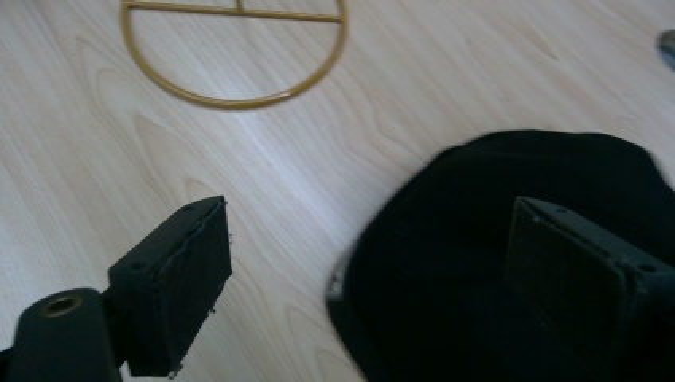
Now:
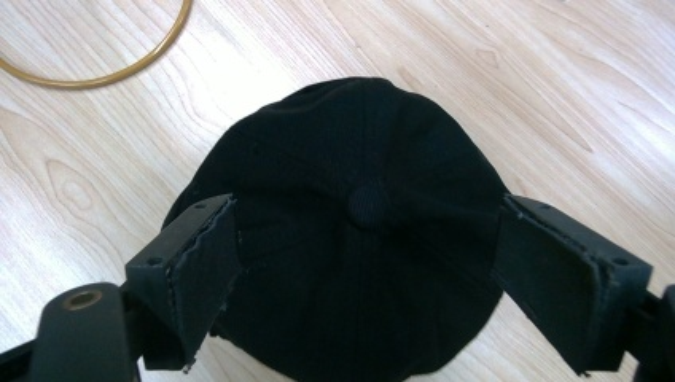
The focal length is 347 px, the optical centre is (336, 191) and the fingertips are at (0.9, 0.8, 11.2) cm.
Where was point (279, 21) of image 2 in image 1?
[431, 66]
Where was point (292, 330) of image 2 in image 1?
out of view
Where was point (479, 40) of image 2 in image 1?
[620, 107]
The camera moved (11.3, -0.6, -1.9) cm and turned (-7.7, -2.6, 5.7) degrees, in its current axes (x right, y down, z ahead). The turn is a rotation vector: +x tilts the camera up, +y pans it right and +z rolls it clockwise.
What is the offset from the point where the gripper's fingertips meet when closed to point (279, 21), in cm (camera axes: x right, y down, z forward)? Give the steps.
Same point in image 1: (431, 66)
Lens distortion: small
With the camera's turn undone = (431, 66) rotated by (7.7, 2.6, -5.7) degrees = (438, -2)
Parallax in x = 438 − 279 = 159 px
Pixels from centre = 438 − 336 = 102 px
Depth = (focal length × move right − pixels from centre × move ahead) ÷ parallax = (347 × 11.3 − 102 × (-1.9)) ÷ 159 = (3921.1 − (-193.8)) ÷ 159 = 4114.9 ÷ 159 = 25.9 cm
Right of the camera ≈ -4.2 cm
Down from the camera ≈ -12.8 cm
Offset = (right, down, depth) − fingertips = (-4.2, -12.8, 25.9) − (0.9, 0.8, 11.2) = (-5.1, -13.6, 14.7) cm
Would closing now pinch that exact spot? no
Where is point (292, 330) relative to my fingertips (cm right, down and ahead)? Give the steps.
Same point in image 1: out of view, so can't triangulate
Depth by eye ≈ 16.0 cm
Right of the camera = (x − centre x) × depth ÷ focal length = (292 − 336) × 16.0 ÷ 347 = -2.0 cm
Down from the camera = (y − centre y) × depth ÷ focal length = (330 − 191) × 16.0 ÷ 347 = 6.4 cm
Offset = (right, down, depth) − fingertips = (-2.0, 6.4, 16.0) − (0.9, 0.8, 11.2) = (-2.9, 5.6, 4.8) cm
Would closing now pinch that exact spot? no
